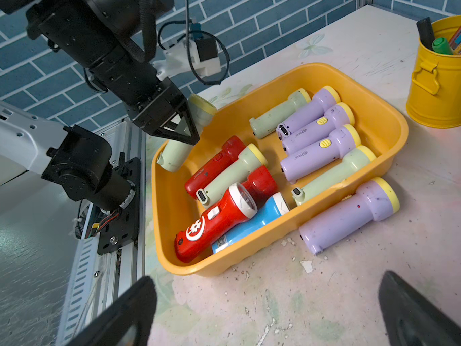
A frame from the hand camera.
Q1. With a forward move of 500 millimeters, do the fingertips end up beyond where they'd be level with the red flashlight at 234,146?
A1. Yes

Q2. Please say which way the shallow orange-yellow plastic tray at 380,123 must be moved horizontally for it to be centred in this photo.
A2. left

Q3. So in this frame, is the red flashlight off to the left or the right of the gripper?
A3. left

